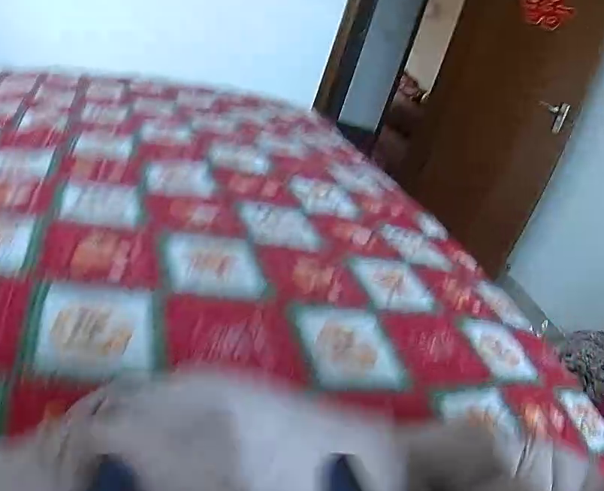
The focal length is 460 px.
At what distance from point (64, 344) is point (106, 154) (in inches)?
14.18

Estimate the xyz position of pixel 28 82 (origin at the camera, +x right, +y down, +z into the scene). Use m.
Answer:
(-0.567, -0.388, 0.838)

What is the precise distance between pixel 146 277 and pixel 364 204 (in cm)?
40.0

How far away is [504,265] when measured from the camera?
7.110ft

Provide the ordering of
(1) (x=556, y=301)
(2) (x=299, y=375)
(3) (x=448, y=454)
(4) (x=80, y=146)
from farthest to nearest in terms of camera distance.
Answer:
(1) (x=556, y=301), (4) (x=80, y=146), (2) (x=299, y=375), (3) (x=448, y=454)

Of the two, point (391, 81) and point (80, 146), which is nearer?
point (80, 146)

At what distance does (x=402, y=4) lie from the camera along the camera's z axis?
2.811 metres

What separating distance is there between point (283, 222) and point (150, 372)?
0.289 meters

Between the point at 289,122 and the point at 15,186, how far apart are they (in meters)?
0.684

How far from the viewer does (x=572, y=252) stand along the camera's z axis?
1901 millimetres

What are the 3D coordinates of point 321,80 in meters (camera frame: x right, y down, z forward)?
(0.110, -0.781, 2.080)

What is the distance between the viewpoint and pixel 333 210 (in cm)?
60.7

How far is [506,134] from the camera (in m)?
2.175

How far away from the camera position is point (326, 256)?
481mm

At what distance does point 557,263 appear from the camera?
1.966m

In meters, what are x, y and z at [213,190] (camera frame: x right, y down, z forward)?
(-0.103, -0.067, 0.544)

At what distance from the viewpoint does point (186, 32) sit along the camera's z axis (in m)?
1.718

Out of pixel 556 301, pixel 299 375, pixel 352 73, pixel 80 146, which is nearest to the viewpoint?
pixel 299 375

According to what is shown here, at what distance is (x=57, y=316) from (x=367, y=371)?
23.2 cm

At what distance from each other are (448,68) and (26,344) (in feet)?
9.058

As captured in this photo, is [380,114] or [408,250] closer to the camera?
[408,250]

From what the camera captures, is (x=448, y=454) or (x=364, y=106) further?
(x=364, y=106)

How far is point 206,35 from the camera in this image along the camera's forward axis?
176.0 centimetres
